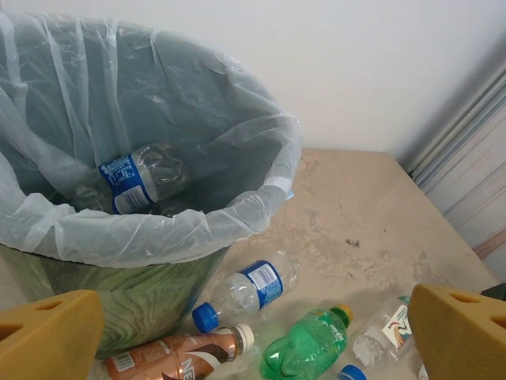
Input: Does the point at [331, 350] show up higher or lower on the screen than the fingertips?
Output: lower
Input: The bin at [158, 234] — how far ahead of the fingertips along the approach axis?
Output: 2.0 inches
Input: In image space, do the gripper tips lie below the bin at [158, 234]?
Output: yes
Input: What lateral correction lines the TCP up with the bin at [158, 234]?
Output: left: 1.7 inches
